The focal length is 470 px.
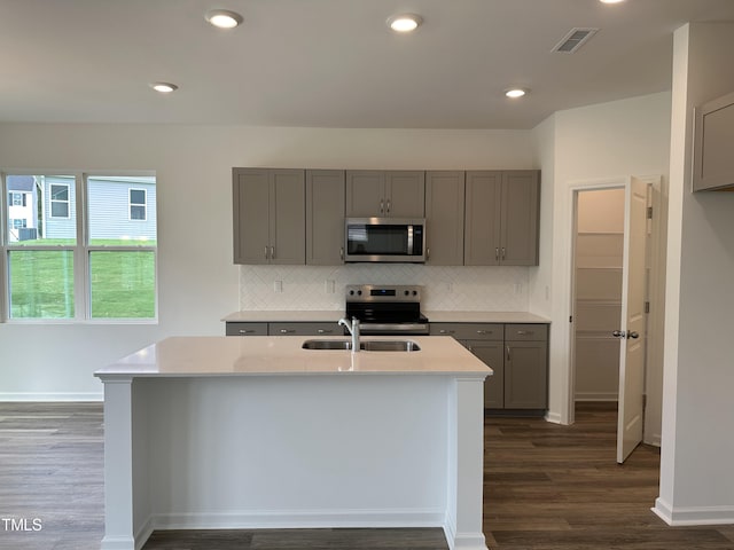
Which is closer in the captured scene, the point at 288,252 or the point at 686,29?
the point at 686,29

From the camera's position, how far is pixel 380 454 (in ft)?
8.33

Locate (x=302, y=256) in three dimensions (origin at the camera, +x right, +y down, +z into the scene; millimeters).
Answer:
(-623, -182, 4512)

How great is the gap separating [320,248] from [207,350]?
197 centimetres

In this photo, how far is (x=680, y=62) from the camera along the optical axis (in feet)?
8.43

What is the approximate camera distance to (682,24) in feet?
8.29

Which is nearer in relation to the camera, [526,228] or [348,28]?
[348,28]

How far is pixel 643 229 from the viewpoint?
3.45m

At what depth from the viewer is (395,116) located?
14.0 ft

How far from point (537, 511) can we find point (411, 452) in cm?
87

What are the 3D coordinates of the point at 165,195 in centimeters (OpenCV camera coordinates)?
(-202, -80, 471)

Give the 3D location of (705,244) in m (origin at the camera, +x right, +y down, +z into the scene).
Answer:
(1.84, -0.17, 2.55)

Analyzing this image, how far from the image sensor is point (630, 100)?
3.77 meters

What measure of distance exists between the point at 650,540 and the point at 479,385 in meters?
1.24

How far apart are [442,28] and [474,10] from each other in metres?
0.23

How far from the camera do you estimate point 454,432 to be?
2.39 meters

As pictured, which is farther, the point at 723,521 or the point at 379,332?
the point at 379,332

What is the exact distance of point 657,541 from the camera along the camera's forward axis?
2.44m

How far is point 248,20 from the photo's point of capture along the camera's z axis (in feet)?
8.18

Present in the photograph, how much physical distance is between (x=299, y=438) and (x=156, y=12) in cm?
235

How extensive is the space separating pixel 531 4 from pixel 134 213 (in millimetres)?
4097
